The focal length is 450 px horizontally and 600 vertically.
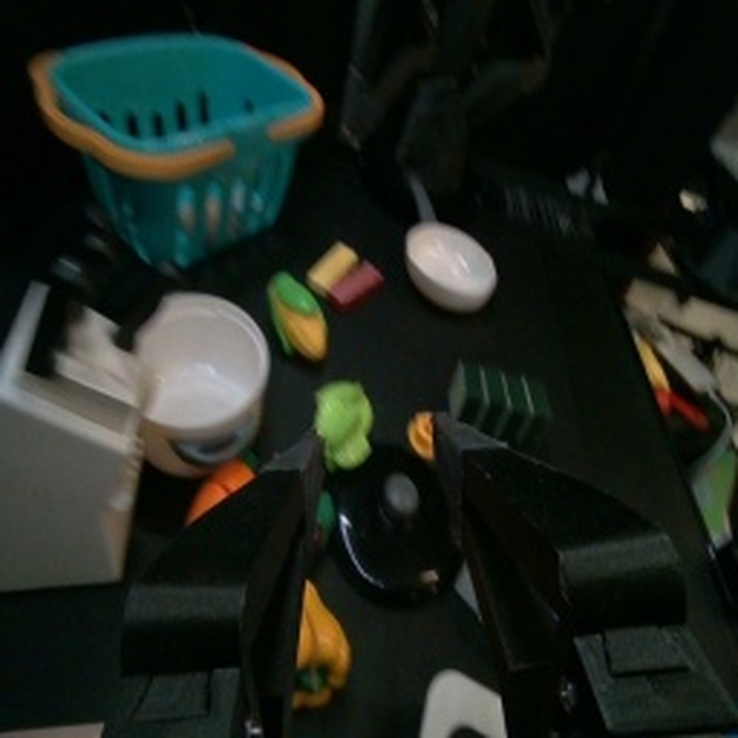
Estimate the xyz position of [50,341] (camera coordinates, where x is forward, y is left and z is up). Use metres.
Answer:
(0.200, 0.143, 0.010)

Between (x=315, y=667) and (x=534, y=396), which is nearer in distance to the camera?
(x=315, y=667)

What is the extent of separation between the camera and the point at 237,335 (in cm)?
36.6

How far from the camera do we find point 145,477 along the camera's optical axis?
326mm

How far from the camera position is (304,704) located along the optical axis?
259mm

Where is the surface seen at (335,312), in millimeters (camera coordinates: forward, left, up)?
(471, 36, 47)

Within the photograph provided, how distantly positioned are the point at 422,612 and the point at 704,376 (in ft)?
2.71

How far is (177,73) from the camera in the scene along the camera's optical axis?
1.766ft

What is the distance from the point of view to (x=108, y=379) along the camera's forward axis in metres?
0.23

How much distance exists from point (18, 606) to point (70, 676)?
47 millimetres

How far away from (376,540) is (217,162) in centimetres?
30.0

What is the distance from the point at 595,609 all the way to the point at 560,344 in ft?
1.60

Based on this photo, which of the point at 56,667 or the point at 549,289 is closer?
the point at 56,667

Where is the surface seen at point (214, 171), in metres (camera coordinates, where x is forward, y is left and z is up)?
(0.436, 0.151, 0.146)

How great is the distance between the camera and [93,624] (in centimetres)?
26.6

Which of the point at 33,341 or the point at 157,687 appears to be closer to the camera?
the point at 157,687

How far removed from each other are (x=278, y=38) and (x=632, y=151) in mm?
548

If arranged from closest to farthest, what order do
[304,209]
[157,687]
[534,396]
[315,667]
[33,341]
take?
[157,687]
[33,341]
[315,667]
[534,396]
[304,209]

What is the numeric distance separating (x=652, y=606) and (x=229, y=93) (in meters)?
0.63

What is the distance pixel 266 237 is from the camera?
1.703 feet

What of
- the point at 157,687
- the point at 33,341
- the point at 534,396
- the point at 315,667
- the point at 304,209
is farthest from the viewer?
the point at 304,209

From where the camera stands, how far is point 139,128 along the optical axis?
52.4 cm

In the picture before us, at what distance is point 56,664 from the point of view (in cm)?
25.2
